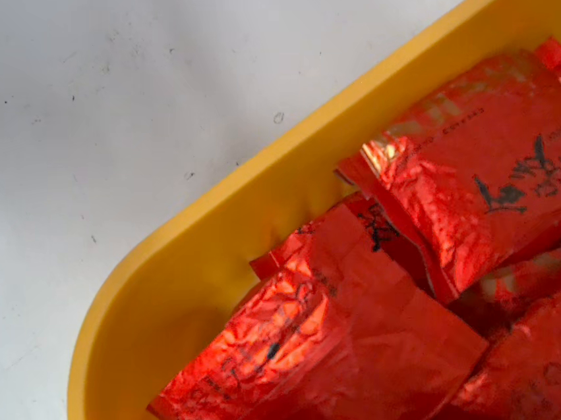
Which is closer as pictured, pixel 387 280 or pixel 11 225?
pixel 387 280

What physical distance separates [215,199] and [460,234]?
2.89 inches

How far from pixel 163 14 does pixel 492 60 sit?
15.4 cm

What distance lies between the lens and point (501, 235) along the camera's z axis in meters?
0.13

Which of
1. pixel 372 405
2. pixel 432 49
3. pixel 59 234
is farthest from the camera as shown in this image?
pixel 59 234

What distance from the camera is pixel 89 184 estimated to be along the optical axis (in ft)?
0.69

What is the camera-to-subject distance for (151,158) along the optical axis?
0.690 feet

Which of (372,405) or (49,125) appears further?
(49,125)

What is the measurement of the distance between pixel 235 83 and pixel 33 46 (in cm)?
10.8

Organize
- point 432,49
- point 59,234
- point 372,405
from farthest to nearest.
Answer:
point 59,234, point 432,49, point 372,405

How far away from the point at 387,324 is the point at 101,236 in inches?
5.57

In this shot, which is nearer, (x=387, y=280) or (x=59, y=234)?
(x=387, y=280)

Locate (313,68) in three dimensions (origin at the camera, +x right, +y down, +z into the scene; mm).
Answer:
(15, -59, 213)

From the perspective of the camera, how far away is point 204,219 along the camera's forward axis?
0.13 meters

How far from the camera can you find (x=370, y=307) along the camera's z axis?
11.5cm

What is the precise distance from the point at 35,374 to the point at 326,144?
0.16 metres

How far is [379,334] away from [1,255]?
0.594 ft

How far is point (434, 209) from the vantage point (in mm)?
137

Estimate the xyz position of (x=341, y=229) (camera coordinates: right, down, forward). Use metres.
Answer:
(0.017, 0.006, 0.126)

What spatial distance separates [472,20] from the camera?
0.466 ft

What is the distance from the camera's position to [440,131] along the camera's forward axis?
0.474ft

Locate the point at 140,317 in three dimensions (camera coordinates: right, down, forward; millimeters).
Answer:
(-43, 31, 134)

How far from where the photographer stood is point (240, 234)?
0.14 meters
